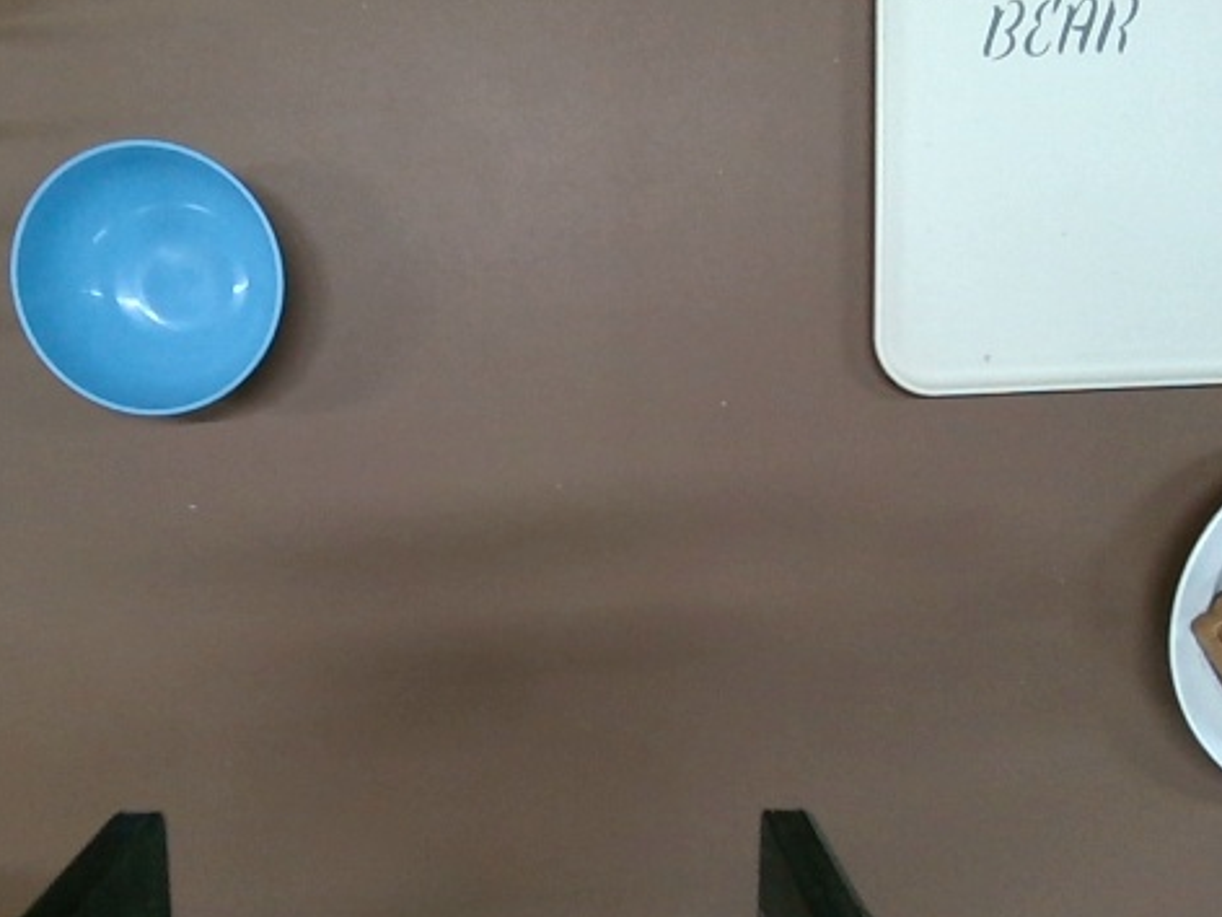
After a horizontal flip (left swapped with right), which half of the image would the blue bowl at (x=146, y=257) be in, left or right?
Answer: Right.
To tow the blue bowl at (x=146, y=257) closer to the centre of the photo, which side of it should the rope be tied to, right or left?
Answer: Right.
